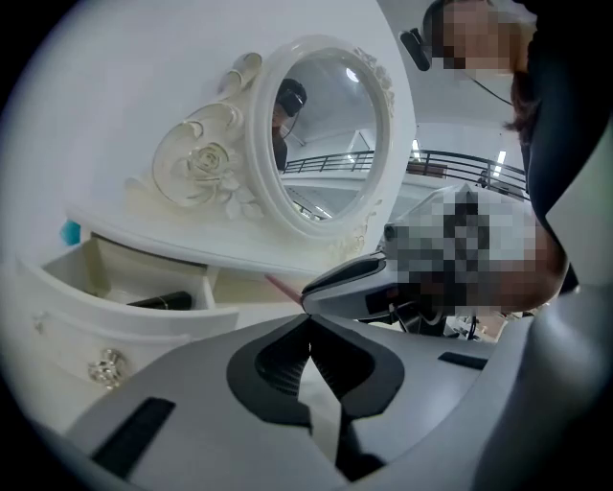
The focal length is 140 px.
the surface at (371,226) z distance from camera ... 58 centimeters
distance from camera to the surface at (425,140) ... 265 centimeters
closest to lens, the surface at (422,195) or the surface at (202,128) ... the surface at (202,128)
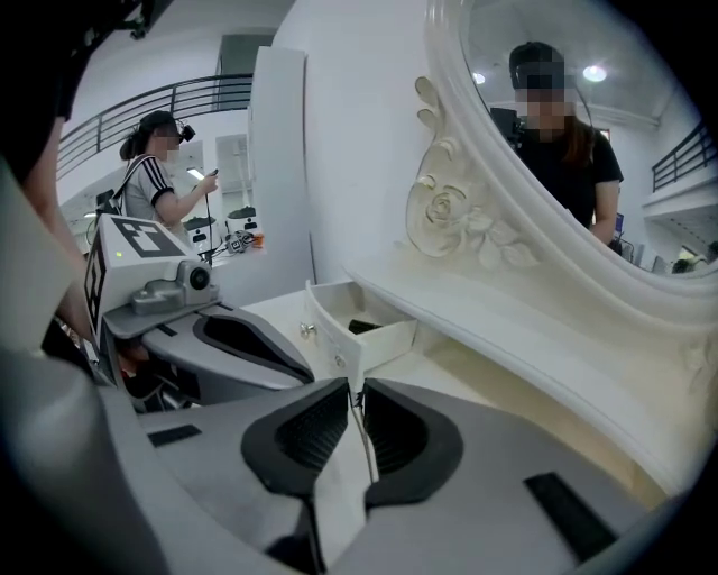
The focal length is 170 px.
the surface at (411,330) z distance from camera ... 21 centimeters
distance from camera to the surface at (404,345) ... 22 centimeters
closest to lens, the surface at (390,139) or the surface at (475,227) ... the surface at (475,227)
